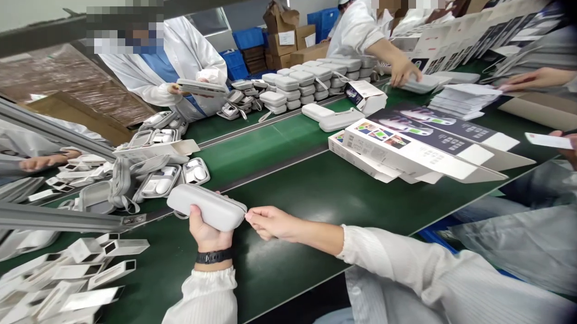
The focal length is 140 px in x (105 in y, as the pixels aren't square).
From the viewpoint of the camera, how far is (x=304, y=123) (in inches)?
26.65

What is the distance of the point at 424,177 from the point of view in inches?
12.58

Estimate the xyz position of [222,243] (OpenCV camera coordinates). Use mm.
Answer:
(-141, 228, 293)

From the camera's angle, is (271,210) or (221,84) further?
(221,84)

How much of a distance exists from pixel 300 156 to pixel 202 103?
0.666m

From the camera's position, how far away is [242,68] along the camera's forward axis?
2.591 metres

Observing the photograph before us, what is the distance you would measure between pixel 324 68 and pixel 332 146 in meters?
0.548

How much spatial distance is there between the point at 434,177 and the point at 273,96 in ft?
2.282

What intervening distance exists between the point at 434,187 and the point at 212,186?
67.2 centimetres

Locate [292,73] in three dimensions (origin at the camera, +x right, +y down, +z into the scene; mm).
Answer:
(19, -616, 752)

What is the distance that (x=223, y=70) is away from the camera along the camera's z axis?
2.291 ft

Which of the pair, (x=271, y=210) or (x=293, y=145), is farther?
(x=293, y=145)

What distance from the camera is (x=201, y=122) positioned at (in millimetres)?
862

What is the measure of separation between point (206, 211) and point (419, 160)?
1.390 ft

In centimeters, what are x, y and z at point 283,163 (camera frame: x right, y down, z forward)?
(-2.1, 0.6, 51.4)

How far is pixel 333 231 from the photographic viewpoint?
275 mm

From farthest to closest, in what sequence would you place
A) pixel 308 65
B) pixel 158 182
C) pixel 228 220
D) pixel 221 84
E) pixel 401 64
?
pixel 308 65
pixel 221 84
pixel 401 64
pixel 158 182
pixel 228 220

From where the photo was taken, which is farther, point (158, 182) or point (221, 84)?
point (221, 84)

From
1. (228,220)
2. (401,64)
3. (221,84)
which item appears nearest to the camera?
(228,220)

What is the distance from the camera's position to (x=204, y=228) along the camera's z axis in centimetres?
28.6

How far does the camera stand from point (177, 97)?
64.6cm

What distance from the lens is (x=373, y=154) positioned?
337 mm

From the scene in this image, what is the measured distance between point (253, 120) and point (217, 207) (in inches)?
26.68
